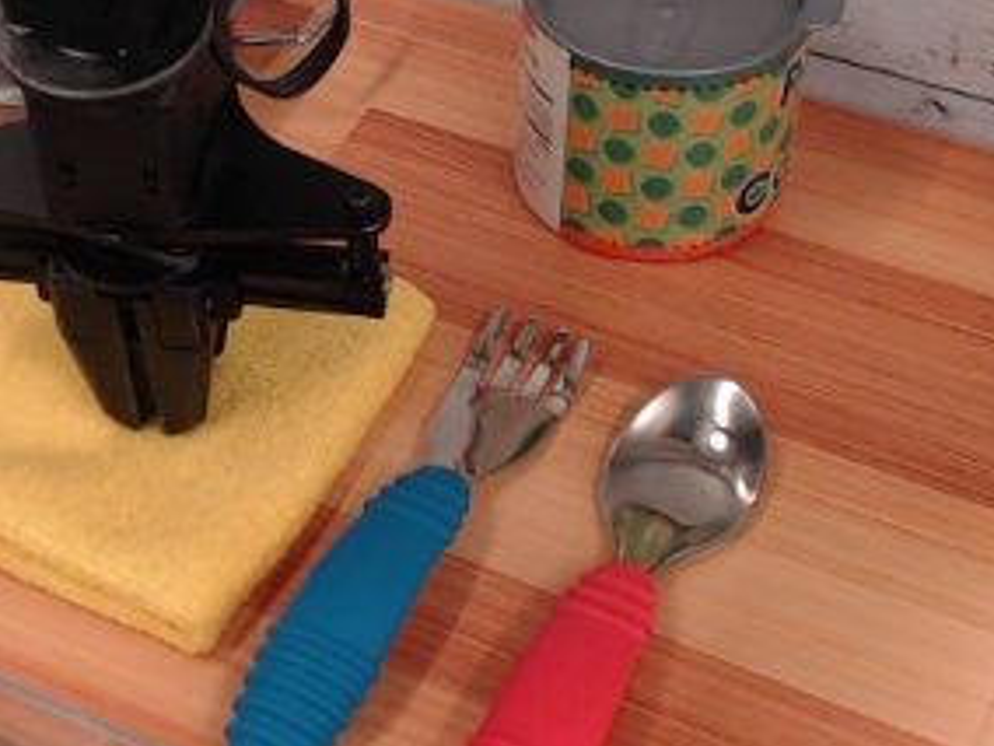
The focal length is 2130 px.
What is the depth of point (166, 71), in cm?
37.8
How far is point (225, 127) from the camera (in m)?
0.432
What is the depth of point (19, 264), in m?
0.440
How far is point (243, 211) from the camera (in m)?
0.417
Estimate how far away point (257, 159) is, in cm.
42.6
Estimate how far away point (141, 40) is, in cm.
37.5
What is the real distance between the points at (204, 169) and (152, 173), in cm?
2.3
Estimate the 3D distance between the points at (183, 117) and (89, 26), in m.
0.031
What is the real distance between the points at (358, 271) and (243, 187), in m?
0.029
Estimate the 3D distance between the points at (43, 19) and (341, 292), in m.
0.087
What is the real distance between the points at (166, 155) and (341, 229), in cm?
3.8
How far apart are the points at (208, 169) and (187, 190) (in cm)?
1.6
